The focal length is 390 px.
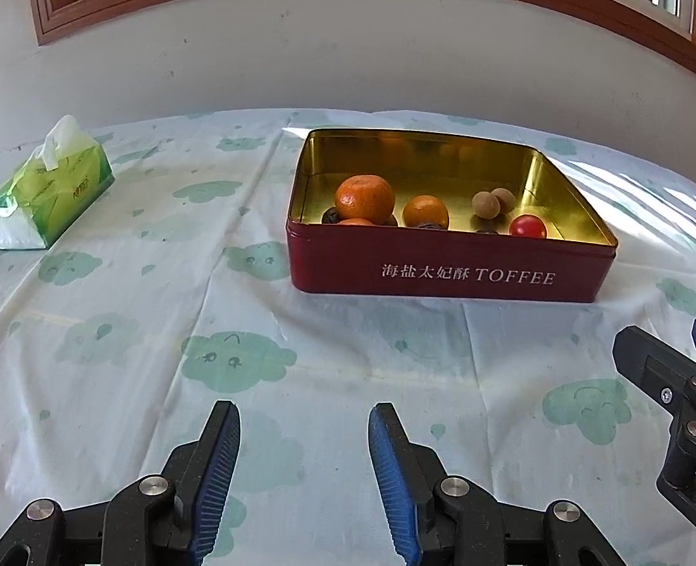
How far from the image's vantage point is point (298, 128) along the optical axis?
0.490m

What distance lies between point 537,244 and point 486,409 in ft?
0.353

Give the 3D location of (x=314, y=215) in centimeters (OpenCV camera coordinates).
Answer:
(-2.7, -5.7, 32.4)

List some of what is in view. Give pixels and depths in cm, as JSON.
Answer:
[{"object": "green tissue box", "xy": [49, 194], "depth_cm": 28.8}, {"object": "red tomato", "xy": [526, 226], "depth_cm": 28.5}, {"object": "red toffee tin", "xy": [452, 281], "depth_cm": 24.6}]

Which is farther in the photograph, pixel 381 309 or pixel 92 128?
pixel 92 128

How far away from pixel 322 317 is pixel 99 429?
14.8 centimetres

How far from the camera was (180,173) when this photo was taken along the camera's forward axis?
39.5 cm

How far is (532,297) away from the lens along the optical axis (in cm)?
25.3

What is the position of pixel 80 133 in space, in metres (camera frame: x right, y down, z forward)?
(-0.276, -0.166, 0.319)

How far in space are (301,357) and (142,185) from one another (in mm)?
299

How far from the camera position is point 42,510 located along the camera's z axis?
0.052m

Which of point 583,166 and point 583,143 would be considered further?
point 583,143

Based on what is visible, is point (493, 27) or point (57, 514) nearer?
point (57, 514)

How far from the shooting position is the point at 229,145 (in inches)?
17.79

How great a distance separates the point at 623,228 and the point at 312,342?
1.184 feet

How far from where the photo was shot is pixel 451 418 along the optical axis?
0.186 meters

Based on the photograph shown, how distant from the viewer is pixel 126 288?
251 mm

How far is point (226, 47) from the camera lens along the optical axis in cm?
60.0
